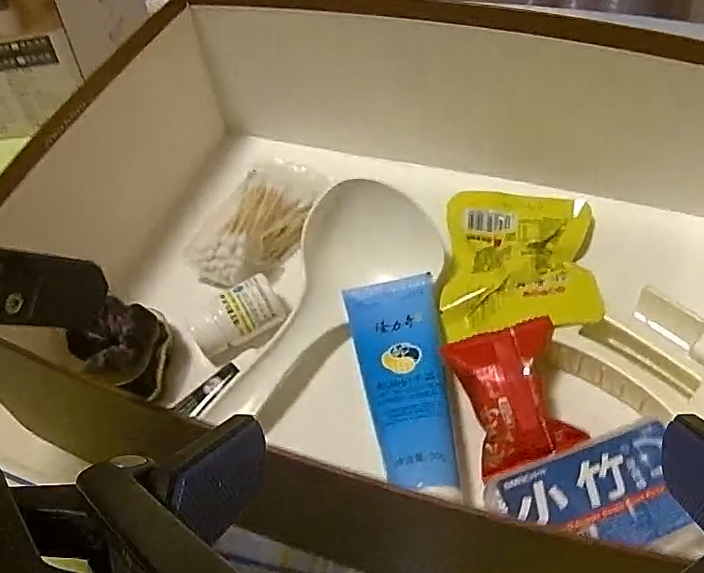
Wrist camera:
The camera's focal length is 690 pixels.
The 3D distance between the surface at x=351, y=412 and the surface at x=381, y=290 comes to 6.5cm.
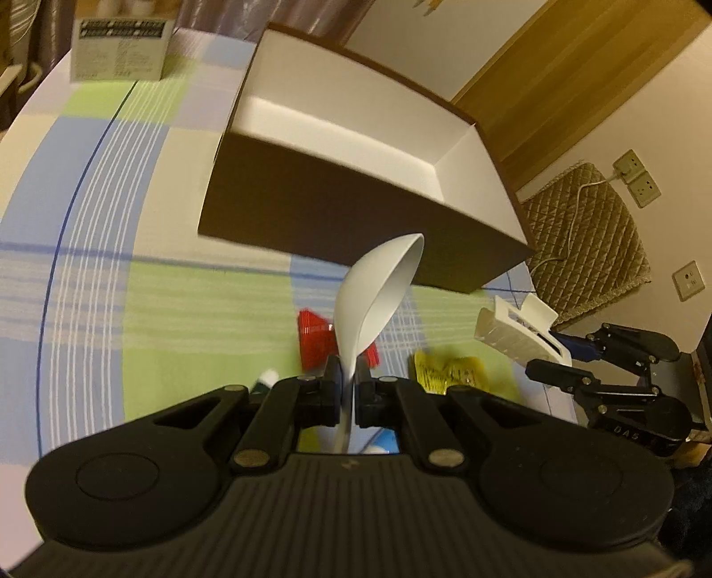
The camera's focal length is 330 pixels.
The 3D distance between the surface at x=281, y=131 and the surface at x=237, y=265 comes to 20.7cm.
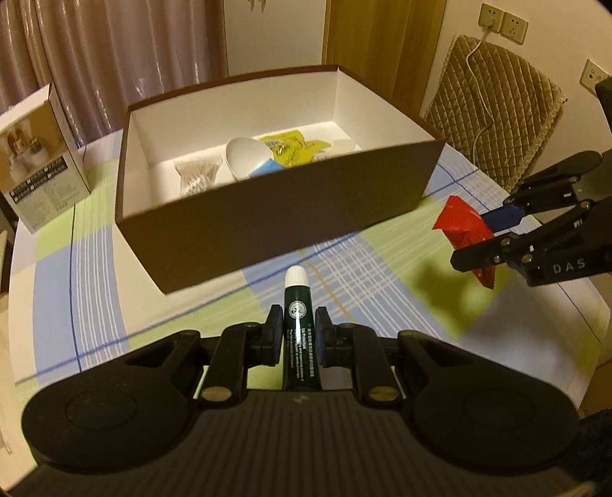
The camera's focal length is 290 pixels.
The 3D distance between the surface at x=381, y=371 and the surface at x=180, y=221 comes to 19.6cm.
